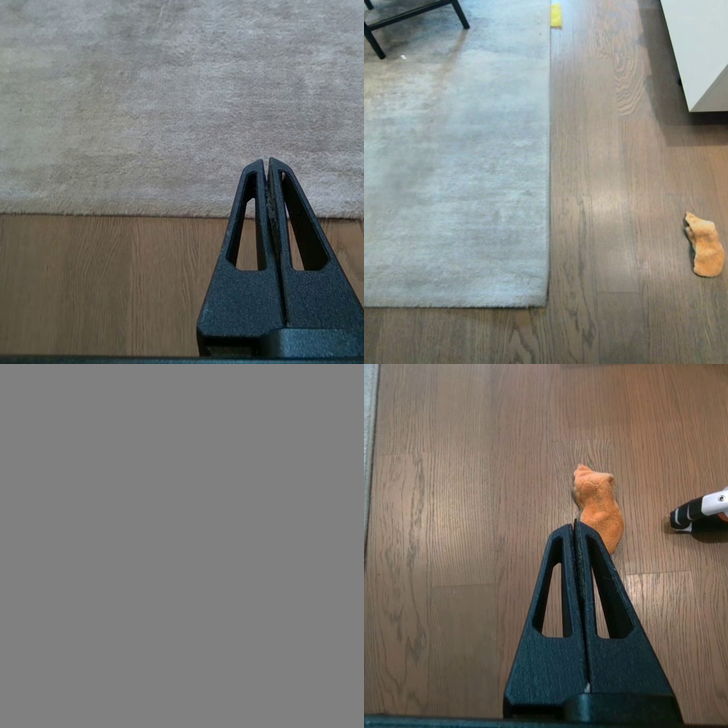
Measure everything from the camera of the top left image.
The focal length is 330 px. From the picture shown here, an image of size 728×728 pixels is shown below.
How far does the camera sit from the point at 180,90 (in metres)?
0.681

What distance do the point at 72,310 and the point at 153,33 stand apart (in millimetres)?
579

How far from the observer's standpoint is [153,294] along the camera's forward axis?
0.628 m

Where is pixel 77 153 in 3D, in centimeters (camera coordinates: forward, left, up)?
(69.6, 20.4, 5.5)

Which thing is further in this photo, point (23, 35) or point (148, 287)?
point (23, 35)

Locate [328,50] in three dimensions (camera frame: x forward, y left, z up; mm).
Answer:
(639, -299, 273)

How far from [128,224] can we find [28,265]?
20.9 cm

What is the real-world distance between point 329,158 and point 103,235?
46.3 centimetres

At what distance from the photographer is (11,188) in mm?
709

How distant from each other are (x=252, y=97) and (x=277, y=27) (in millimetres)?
166

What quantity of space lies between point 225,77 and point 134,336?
1.740ft

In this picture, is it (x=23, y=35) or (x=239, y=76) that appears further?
(x=23, y=35)

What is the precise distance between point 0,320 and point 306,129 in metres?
0.688

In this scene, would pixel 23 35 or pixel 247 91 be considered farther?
pixel 23 35

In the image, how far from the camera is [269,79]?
0.651 metres

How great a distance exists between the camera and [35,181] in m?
0.702

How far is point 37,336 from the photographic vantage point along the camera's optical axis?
2.156 ft

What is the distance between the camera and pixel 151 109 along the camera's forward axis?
2.245 feet

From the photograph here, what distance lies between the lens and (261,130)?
0.635m

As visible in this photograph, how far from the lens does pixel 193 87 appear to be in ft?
2.223

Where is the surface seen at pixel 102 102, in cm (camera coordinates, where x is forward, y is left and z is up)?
(70.6, 15.9, 16.1)
